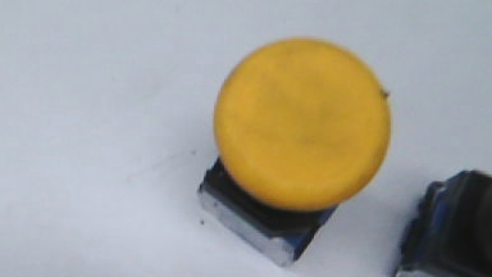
The real width of the yellow button @ (x=301, y=109) is roughly four centimetres.
